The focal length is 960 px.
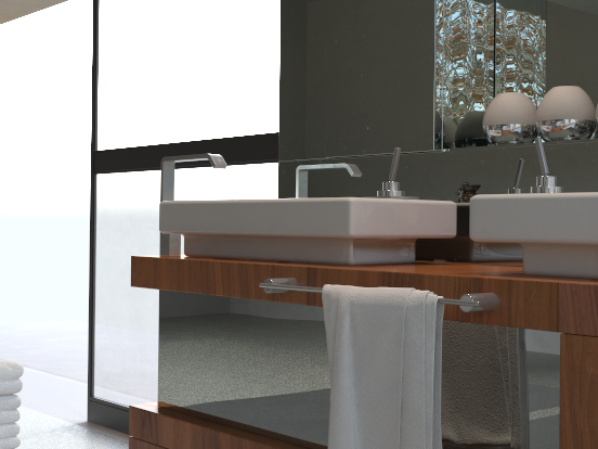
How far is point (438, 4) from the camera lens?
2.37m

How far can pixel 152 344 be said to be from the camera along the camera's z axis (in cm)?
999

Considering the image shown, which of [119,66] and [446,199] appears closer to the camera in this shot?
[446,199]

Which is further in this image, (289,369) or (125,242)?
(125,242)

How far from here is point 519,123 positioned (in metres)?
2.26

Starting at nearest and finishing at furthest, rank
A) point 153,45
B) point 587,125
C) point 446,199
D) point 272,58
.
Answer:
point 587,125, point 446,199, point 272,58, point 153,45

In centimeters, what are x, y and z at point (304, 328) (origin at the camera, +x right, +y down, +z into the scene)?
(1, 23, 212)

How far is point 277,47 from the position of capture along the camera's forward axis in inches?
212

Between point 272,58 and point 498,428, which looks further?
point 272,58

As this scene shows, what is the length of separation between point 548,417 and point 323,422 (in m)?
0.58

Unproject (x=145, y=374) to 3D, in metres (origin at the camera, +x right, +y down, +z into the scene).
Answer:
(-1.43, 1.40, 8.98)

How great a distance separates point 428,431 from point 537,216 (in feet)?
1.37

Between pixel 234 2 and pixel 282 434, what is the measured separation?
154 inches

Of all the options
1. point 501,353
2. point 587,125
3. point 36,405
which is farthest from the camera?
point 36,405

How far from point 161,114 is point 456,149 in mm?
3871

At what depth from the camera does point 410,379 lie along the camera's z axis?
5.55 feet

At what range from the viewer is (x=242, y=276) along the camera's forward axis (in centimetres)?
221

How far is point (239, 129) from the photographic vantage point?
548 cm

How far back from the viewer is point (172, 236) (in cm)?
278

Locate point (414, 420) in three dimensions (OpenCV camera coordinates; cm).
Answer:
(20, 34, 168)

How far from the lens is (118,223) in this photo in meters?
6.22

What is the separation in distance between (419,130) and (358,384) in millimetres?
830

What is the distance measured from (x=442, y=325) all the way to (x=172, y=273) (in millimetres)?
849
